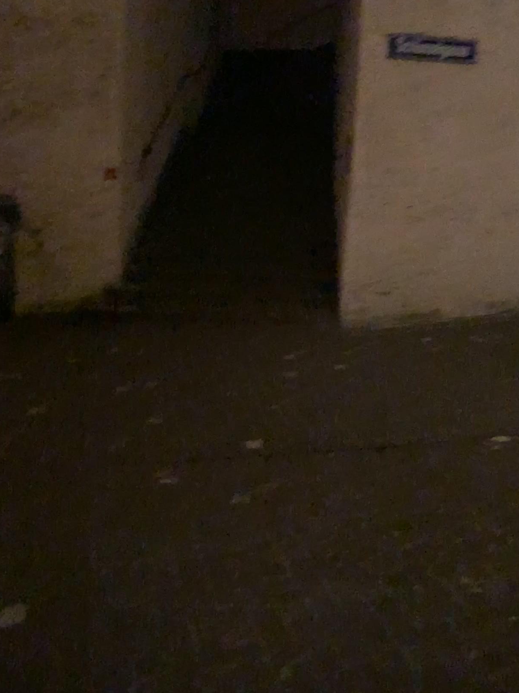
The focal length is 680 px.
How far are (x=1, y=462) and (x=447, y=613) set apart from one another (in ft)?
8.37

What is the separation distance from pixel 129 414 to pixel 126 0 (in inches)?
116

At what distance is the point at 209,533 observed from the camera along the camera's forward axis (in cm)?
305

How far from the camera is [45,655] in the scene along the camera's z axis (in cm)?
219

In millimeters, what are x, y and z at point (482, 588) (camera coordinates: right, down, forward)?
(836, 904, 2626)

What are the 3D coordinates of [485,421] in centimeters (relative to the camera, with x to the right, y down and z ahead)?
(146, 48, 448)

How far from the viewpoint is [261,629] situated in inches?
92.3

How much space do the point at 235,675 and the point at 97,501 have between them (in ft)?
4.86

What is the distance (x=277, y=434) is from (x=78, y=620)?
2159mm

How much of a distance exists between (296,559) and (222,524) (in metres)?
0.45

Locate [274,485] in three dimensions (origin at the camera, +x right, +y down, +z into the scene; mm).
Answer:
(75, 721, 3589)

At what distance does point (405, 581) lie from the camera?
2.66 metres

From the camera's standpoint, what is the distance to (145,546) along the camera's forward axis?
2.92m

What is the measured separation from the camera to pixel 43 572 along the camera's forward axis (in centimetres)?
269

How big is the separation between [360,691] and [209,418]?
8.86 ft

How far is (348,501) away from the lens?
3385mm

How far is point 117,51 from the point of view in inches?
86.2

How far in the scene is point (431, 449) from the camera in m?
4.04
